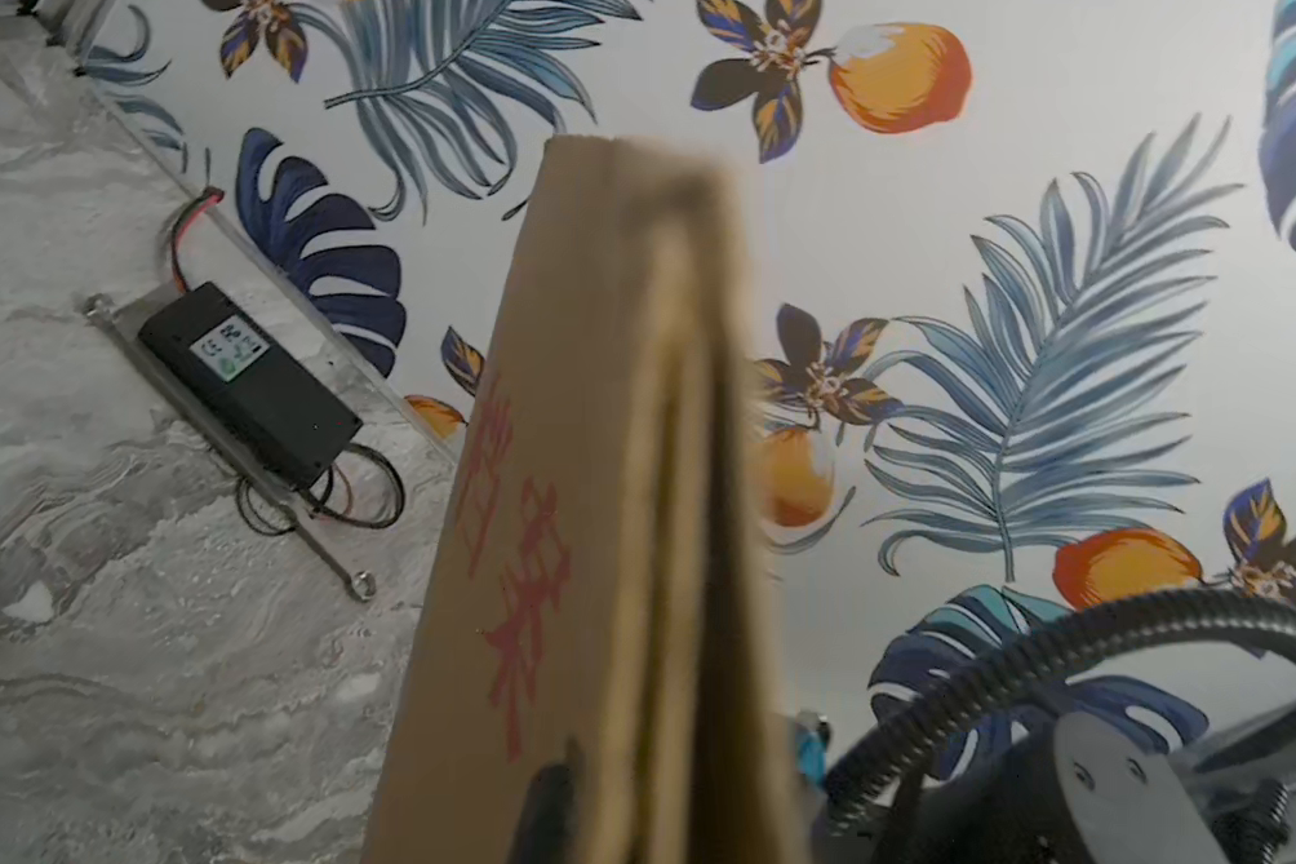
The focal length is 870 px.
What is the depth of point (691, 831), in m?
0.083
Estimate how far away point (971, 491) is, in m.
0.661
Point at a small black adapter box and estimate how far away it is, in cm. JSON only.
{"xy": [202, 335], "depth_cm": 55.4}
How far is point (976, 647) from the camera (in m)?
0.706
